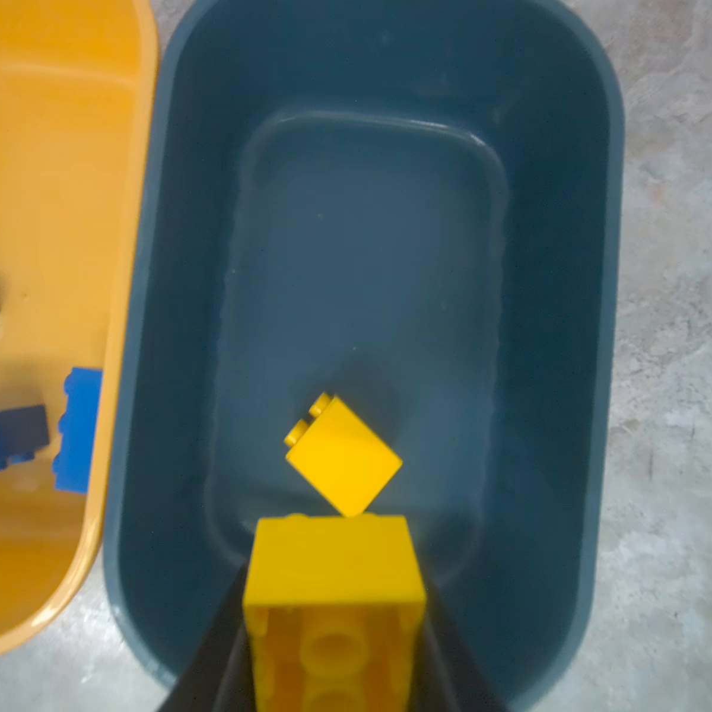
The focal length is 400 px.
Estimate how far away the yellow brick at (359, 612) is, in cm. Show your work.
True size ≈ 3.2 cm
Endpoints: (244, 612), (423, 612)
Size in the image = 423 − 244 = 179 px
Depth = focal length × true size / size in the image = 400 × 3.2 / 179 = 7.2 cm
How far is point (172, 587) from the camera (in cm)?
15.3
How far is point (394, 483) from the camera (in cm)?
19.5
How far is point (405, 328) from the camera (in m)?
0.198
